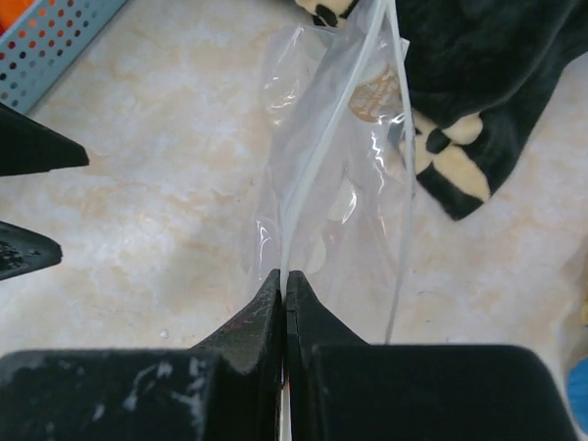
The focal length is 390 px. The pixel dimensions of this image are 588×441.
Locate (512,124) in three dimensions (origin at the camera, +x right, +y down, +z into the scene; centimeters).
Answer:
(22.1, -9.7, 38.5)

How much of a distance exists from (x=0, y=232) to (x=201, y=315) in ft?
0.797

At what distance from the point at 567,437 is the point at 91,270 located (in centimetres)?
43.1

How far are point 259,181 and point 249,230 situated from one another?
0.176 feet

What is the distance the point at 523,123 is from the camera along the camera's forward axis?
1.276ft

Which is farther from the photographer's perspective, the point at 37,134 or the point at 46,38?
the point at 46,38

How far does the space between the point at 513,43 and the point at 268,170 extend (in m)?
0.248

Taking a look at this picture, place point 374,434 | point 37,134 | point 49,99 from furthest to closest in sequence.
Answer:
point 49,99 > point 37,134 > point 374,434

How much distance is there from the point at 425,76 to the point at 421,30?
48mm

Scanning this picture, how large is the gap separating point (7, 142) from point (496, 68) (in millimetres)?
369

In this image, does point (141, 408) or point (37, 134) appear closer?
point (141, 408)

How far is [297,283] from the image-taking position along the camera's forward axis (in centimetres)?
12.2

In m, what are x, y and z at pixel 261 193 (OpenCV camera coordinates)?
(-0.034, -0.028, 0.405)

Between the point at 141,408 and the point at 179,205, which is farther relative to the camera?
the point at 179,205

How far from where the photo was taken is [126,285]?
1.275ft

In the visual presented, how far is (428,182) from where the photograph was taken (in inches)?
15.42

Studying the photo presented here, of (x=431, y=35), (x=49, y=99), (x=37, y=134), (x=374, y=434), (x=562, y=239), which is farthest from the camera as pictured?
(x=49, y=99)

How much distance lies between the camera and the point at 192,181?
1.351 feet

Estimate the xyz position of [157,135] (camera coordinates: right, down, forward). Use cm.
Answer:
(-15.1, -9.4, 42.6)

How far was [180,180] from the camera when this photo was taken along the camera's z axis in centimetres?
41.2

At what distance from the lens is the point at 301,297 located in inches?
4.29

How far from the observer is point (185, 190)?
0.410m

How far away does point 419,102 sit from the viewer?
384 millimetres
